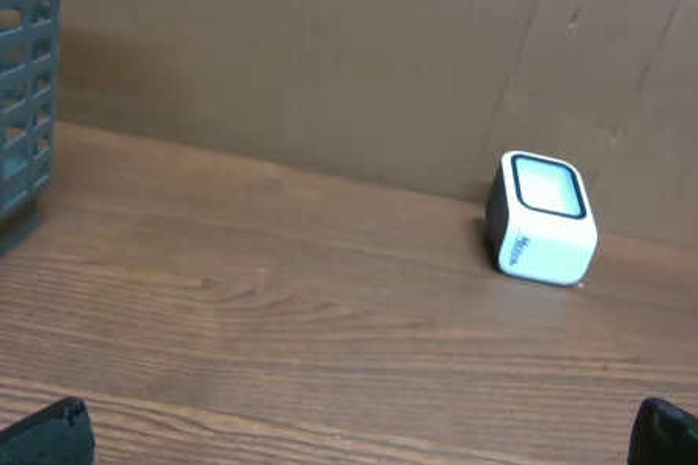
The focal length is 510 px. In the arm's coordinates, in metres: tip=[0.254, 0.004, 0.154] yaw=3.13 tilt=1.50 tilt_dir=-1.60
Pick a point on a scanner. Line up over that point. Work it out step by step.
Scanner: at (543, 219)
Where the gripper would land: below the picture
Error right in the picture ≈ 0.205 m
Error up in the picture ≈ 0.360 m
Picture right, in the arm's axes = (cos(yaw), sin(yaw)) = (cos(3.13), sin(3.13)) = (-1.000, 0.012)
Picture up, in the arm's axes = (-sin(yaw), cos(yaw)) = (-0.012, -1.000)
Move = error right × picture right + error up × picture up = 0.205 × (-1.000, 0.012) + 0.360 × (-0.012, -1.000) = (-0.209, -0.358) m
Target = tip + move = (0.254, 0.004) + (-0.209, -0.358) = (0.045, -0.354) m
Length of the move = √((-0.209)² + (-0.358)²) = 0.415 m
Lined up before the move (within 0.02 m)? 0.415 ≥ 0.02, so no
